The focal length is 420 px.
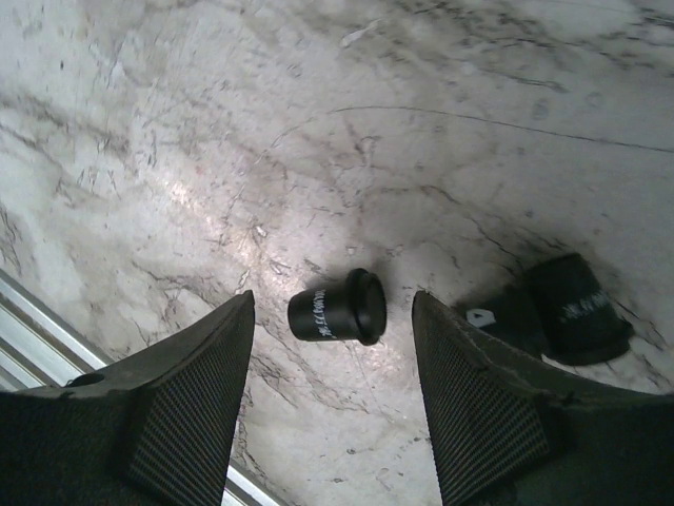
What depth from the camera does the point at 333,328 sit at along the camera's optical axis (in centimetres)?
19.1

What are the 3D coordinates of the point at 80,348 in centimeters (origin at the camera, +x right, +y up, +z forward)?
(-16.4, -5.9, 26.0)

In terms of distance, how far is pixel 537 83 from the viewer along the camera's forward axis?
7.04 inches

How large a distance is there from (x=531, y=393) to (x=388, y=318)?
15.4 centimetres

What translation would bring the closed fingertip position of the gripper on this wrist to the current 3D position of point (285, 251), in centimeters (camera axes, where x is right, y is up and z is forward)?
(-2.2, 2.0, 7.0)

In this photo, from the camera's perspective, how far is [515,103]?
0.18 metres

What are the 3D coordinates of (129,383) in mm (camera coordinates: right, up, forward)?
(-38, -23, 74)

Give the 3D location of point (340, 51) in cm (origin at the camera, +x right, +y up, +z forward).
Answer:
(0.1, 9.4, 19.0)

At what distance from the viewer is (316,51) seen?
19.2cm

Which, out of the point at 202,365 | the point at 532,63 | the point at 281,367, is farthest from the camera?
the point at 281,367

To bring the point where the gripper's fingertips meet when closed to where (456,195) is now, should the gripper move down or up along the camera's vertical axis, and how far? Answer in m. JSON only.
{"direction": "up", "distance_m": 0.046}

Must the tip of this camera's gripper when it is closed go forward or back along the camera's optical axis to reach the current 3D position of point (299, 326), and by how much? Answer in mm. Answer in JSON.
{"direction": "forward", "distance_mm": 50}

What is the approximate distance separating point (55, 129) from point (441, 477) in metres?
0.26

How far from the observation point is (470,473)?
0.272ft

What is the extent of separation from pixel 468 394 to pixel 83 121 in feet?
0.79

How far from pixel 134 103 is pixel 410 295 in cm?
17.5

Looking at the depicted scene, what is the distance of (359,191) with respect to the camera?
0.20m

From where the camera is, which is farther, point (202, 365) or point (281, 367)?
point (281, 367)

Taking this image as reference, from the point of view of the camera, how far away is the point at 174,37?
203 millimetres

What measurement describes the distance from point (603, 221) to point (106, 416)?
0.20 meters

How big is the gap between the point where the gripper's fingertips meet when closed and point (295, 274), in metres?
0.07

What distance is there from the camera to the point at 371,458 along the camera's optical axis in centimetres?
23.9

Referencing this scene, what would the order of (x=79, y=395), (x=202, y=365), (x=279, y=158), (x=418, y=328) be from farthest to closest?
(x=279, y=158) > (x=418, y=328) > (x=202, y=365) > (x=79, y=395)

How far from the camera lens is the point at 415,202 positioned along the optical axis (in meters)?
0.20

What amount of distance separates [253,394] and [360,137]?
0.16 meters

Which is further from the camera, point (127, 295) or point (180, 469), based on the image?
point (127, 295)
